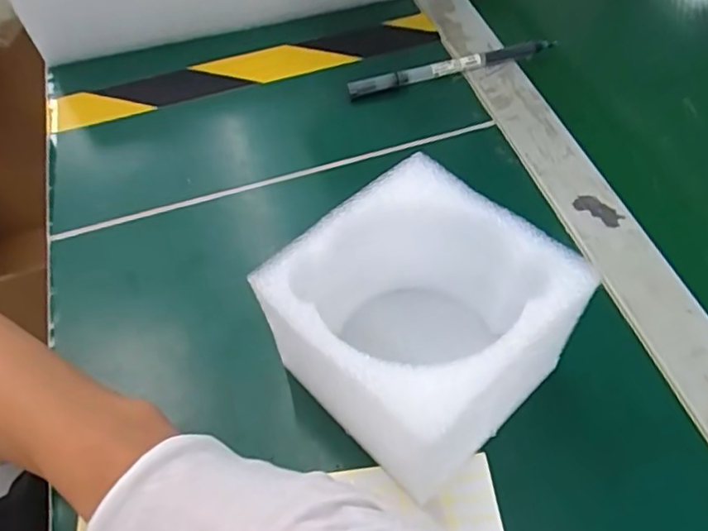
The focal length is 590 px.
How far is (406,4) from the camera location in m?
0.505

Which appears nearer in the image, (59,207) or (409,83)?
(409,83)

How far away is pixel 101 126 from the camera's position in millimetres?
441

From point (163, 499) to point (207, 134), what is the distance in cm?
30.6

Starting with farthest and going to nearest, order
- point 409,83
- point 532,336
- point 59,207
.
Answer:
point 59,207 → point 409,83 → point 532,336

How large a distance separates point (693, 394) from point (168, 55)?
1.426 feet

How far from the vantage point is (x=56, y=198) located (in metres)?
0.472

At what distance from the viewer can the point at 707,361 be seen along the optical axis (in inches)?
11.77

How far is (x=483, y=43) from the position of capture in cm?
46.2

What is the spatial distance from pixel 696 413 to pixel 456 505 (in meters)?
0.126

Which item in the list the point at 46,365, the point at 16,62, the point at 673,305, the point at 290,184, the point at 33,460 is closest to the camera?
the point at 33,460

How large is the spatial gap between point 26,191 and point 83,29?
100.5 centimetres

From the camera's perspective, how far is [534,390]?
29.2cm

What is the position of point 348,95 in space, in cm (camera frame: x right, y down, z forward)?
(-0.4, -12.3, 42.5)

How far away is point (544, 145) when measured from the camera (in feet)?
1.285

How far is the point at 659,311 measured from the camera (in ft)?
1.028

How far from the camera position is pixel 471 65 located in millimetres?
435

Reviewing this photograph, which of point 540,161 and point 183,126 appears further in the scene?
point 183,126

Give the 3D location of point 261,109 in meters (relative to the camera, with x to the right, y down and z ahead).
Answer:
(-0.072, -0.121, 0.455)

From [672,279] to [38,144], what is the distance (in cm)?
120.6

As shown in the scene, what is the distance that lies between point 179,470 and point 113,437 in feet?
0.110

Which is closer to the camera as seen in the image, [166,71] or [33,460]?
[33,460]

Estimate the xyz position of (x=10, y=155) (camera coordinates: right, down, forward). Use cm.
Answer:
(-71.9, -23.1, 122.6)
